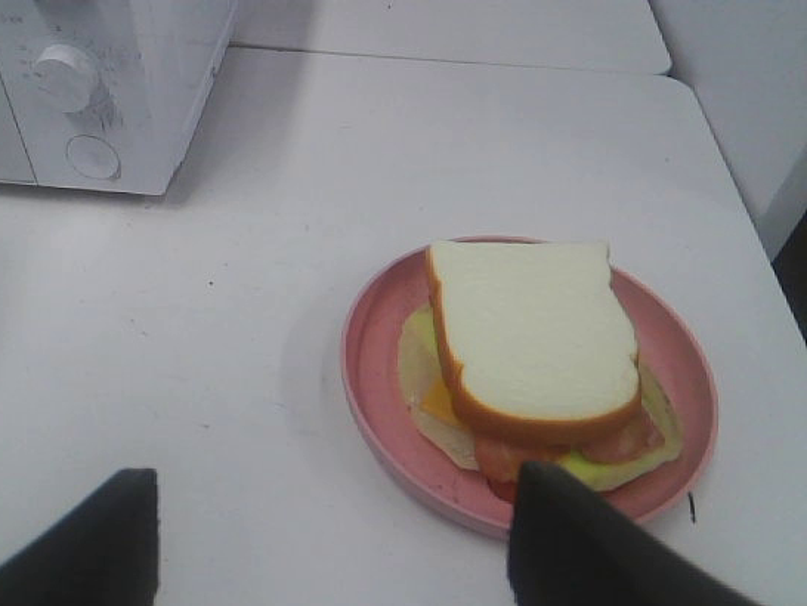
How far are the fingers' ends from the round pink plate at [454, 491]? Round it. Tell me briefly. Roughly 0.28 m.
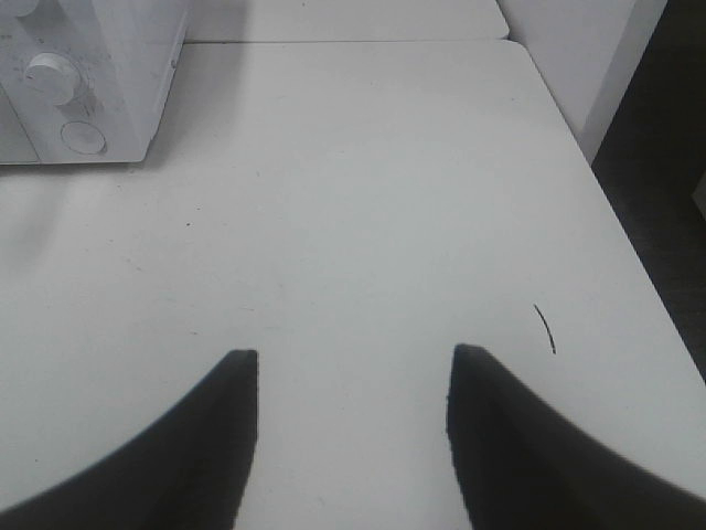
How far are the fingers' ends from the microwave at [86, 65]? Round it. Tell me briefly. Roughly 0.40 m.
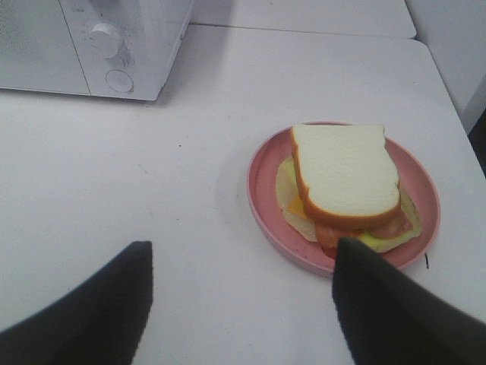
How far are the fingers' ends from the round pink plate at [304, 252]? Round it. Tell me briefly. Roughly 0.28 m.
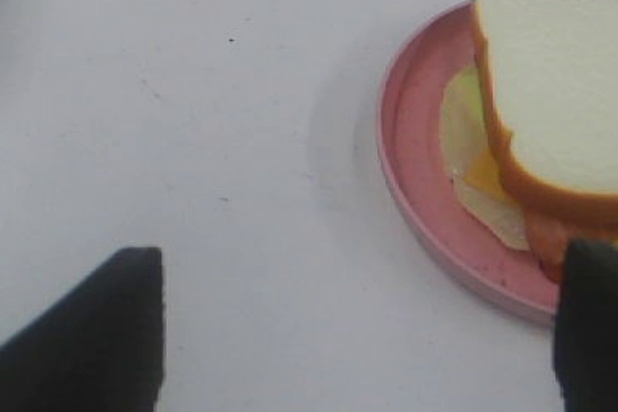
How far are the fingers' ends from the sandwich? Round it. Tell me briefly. Roughly 0.29 m.
